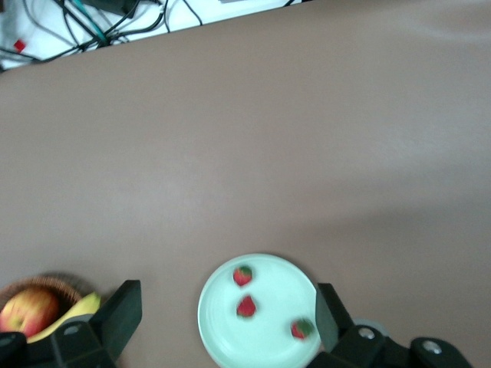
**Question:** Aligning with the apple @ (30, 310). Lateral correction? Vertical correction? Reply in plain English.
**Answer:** Approximately 32.3 centimeters left and 15.1 centimeters down.

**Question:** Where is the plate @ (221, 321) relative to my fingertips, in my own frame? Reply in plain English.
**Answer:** Estimate: 3.4 centimeters left, 18.9 centimeters down and 31.2 centimeters forward.

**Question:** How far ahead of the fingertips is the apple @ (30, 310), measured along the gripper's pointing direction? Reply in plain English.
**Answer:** Close to 27.4 centimeters.

